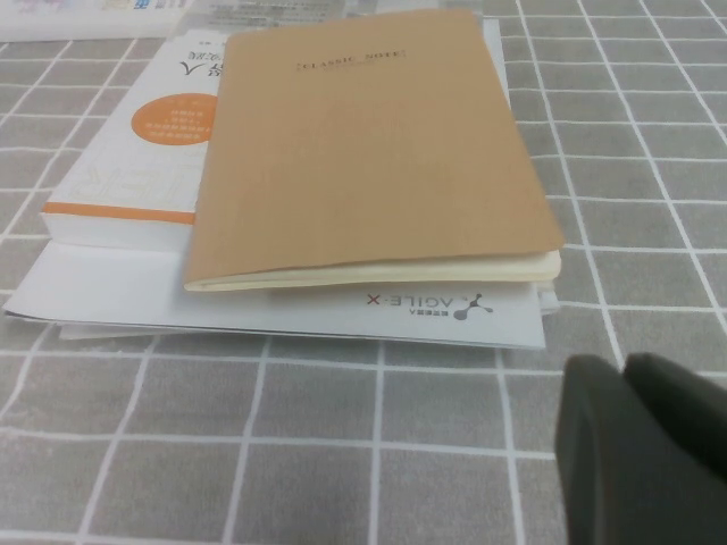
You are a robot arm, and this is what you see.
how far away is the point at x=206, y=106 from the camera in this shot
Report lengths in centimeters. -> 34.9 cm.
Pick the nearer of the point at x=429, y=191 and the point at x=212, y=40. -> The point at x=429, y=191.
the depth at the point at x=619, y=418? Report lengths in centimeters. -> 9.1 cm.
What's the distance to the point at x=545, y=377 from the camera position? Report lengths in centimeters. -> 27.2 cm.
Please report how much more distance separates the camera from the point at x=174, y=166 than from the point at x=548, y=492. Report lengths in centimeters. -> 7.7 cm.
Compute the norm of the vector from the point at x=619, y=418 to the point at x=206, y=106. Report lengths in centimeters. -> 30.0 cm.
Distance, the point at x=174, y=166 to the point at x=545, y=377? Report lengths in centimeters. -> 18.6 cm.
